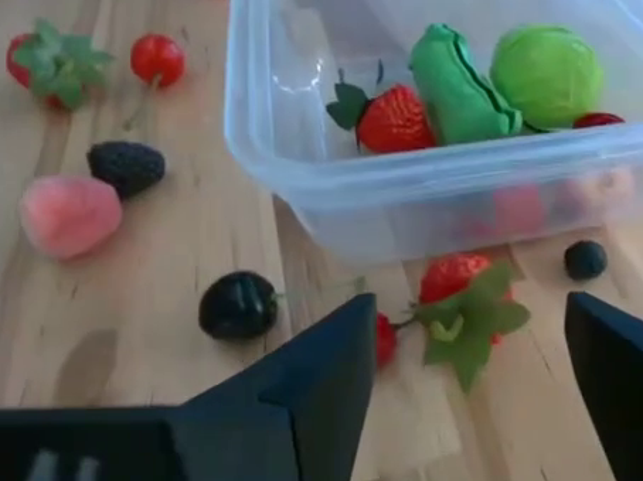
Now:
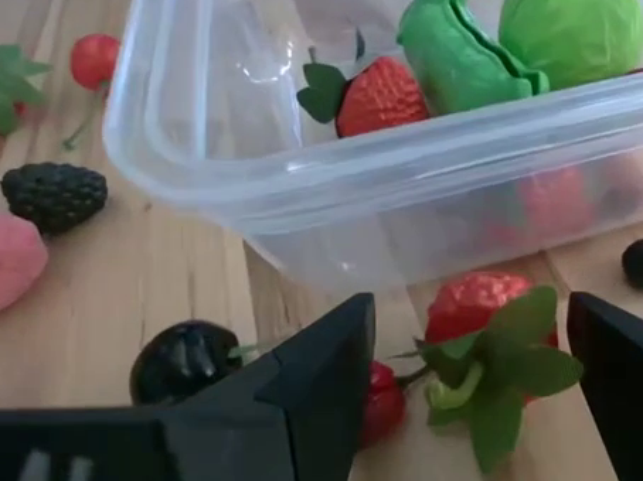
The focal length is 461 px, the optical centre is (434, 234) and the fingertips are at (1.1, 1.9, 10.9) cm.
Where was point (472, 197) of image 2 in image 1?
[459, 199]
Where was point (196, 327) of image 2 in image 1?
[246, 275]
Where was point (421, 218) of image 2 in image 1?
[422, 210]
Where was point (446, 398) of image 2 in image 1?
[444, 334]
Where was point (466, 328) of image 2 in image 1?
[450, 292]
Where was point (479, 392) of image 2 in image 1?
[461, 333]
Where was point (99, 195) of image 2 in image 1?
[160, 170]
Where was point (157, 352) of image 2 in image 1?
[219, 292]
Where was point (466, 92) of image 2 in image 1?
[459, 116]
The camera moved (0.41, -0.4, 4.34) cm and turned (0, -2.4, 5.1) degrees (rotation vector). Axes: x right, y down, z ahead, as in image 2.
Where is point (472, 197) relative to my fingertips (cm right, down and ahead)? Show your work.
In image 1: (459, 199)
Lens distortion: small
Without the rotation = (459, 199) rotated by (0, 2.4, -5.1) degrees = (475, 196)
Shift in x = 475 − 472 = 3 px, too small to triangulate
Depth ≈ 10.2 cm
Right of the camera = (x − centre x) × depth ÷ focal length = (472 − 434) × 10.2 ÷ 461 = 0.8 cm
Down from the camera = (y − centre y) × depth ÷ focal length = (197 − 234) × 10.2 ÷ 461 = -0.8 cm
Offset = (right, down, depth) − fingertips = (0.8, -0.8, 10.2) − (1.1, 1.9, 10.9) = (-0.3, -2.7, -0.7) cm
Between the fingers? no
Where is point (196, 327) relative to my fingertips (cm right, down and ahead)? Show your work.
In image 1: (246, 275)
Lens distortion: small
Without the rotation = (246, 275) rotated by (0, 2.4, -5.1) degrees = (272, 290)
Shift in x = 272 − 196 = 76 px
Pixels from centre = 272 − 434 = -162 px
Depth = (focal length × move right − pixels from centre × move ahead) ÷ shift = (461 × 0.41 − (-162) × 4.34) ÷ 76 = (189.01 − (-703.08)) ÷ 76 = 892.09 ÷ 76 = 11.7 cm
Right of the camera = (x − centre x) × depth ÷ focal length = (196 − 434) × 11.7 ÷ 461 = -6.0 cm
Down from the camera = (y − centre y) × depth ÷ focal length = (327 − 234) × 11.7 ÷ 461 = 2.4 cm
Offset = (right, down, depth) − fingertips = (-6.0, 2.4, 11.7) − (1.1, 1.9, 10.9) = (-7.1, 0.5, 0.8) cm
Between the fingers? no
